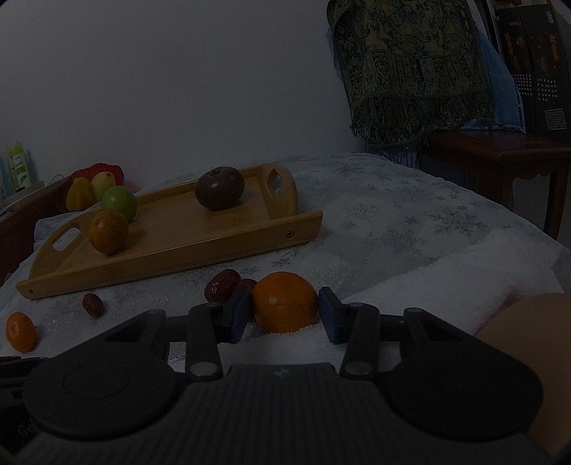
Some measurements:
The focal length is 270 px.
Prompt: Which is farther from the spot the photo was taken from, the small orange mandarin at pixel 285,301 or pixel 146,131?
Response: Pixel 146,131

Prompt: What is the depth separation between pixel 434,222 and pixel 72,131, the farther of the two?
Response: 38.5 cm

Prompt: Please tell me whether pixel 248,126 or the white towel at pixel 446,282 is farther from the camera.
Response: Pixel 248,126

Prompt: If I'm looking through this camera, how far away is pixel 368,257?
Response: 21.4 cm

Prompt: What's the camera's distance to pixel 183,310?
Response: 19.1 cm

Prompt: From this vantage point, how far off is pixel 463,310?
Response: 11.1 cm

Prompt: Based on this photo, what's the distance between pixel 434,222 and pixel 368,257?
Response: 9.9 cm

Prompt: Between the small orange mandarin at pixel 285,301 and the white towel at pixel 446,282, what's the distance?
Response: 9.4 cm

